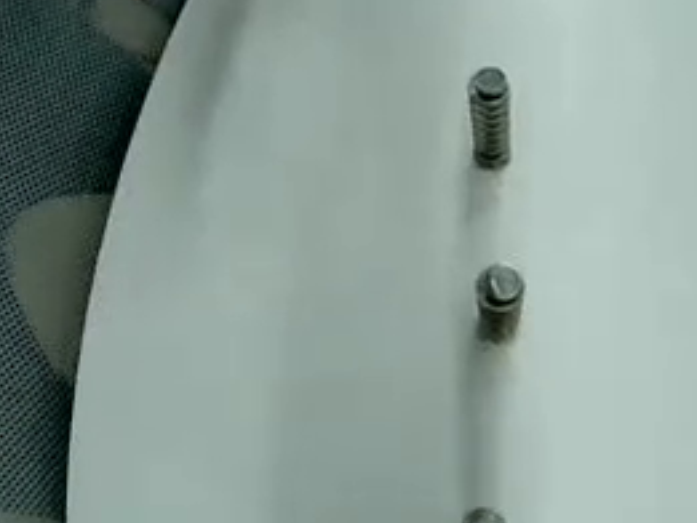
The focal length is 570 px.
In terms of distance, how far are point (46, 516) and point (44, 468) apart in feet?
0.084

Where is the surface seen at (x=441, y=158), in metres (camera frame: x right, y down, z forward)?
(0.042, -0.047, 0.252)

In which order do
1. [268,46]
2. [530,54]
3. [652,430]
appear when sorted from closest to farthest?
[652,430] < [530,54] < [268,46]

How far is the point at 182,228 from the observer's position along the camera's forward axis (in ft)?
0.897

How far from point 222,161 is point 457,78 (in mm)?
123

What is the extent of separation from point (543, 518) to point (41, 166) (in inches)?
12.34

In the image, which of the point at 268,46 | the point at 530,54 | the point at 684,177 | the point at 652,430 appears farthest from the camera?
the point at 268,46

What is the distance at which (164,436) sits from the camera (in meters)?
0.242

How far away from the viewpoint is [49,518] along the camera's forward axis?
252mm

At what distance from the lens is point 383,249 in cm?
24.5

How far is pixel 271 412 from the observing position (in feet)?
0.766

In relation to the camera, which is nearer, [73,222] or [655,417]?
[655,417]

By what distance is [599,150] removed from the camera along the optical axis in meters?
0.236

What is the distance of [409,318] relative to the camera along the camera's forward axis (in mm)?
232

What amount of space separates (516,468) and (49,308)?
25.4 cm

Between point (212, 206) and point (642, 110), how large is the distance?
0.213 metres

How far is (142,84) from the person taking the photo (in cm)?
34.1

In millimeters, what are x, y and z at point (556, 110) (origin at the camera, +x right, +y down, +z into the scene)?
(96, -73, 248)

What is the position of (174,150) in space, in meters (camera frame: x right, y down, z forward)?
(-0.095, -0.059, 0.291)

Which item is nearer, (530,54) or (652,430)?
(652,430)

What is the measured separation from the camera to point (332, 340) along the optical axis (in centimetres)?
23.7

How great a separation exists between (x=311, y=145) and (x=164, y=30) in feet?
0.553

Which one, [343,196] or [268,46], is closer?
[343,196]
